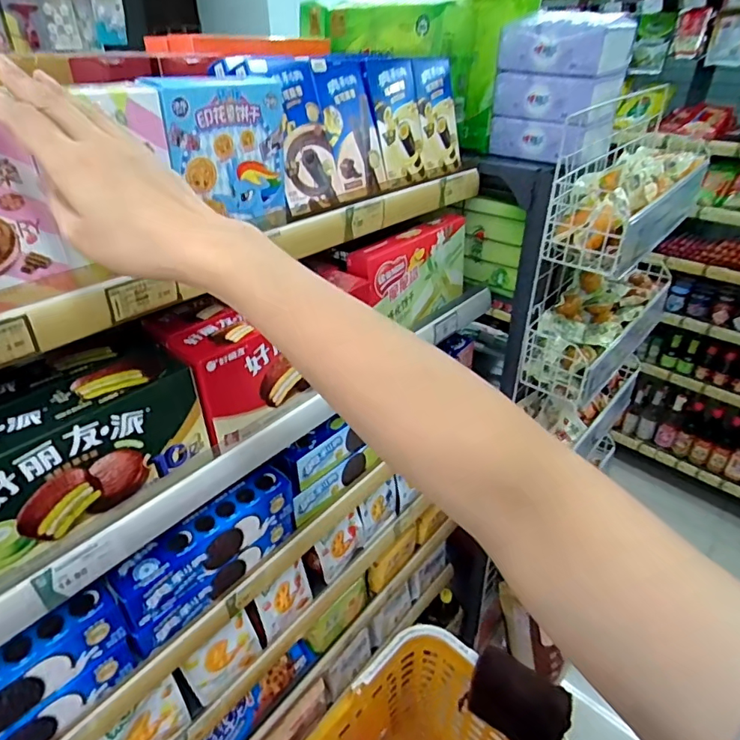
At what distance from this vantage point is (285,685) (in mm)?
811

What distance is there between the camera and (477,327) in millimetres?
1090

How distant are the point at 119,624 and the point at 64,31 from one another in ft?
6.558

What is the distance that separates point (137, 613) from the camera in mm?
497

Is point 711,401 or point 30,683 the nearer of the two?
point 30,683

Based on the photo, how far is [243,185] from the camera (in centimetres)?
46.4

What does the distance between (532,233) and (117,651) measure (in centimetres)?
72.7

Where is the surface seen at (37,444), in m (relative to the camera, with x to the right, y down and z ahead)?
(-0.250, 0.056, 0.372)

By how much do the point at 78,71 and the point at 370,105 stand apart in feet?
1.054

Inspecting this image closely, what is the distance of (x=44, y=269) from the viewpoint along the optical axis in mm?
364

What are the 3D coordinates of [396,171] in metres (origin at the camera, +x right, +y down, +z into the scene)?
(0.034, -0.254, 0.634)

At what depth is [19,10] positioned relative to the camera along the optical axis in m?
1.564

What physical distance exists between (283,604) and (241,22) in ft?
7.428

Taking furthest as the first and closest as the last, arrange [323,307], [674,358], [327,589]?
[674,358] > [327,589] > [323,307]

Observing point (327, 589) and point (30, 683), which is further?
point (327, 589)

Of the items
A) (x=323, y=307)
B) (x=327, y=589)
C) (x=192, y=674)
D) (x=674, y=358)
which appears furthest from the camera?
(x=674, y=358)

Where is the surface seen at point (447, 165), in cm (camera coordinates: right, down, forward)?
(11.0, -29.1, 70.3)

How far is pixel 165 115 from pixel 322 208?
19.6cm

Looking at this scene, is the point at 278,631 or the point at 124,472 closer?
the point at 124,472

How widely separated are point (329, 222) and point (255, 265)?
12.36 inches

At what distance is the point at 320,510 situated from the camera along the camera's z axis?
0.692 metres

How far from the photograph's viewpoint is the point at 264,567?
63.2cm

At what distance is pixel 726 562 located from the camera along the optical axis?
2013 mm
